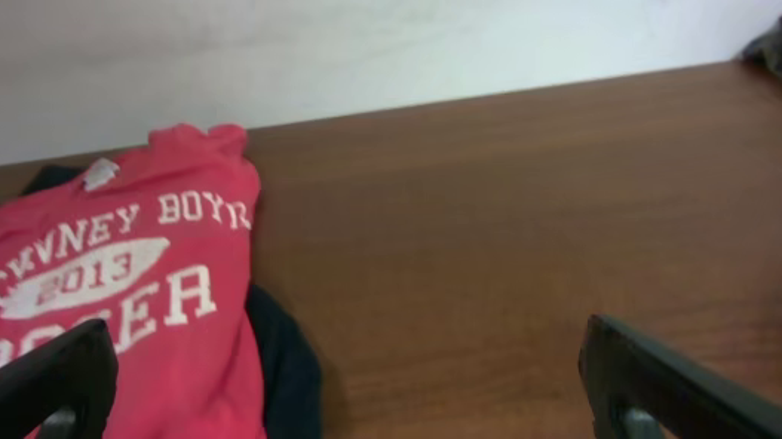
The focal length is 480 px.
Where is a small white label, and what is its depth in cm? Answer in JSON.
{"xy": [104, 169], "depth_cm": 53.5}
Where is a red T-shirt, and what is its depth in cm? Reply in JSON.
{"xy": [117, 248], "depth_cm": 43.0}
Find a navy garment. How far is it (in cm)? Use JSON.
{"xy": [288, 359], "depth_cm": 31.4}
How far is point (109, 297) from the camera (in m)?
0.387
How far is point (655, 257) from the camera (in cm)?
37.3
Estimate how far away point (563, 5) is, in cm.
59.0
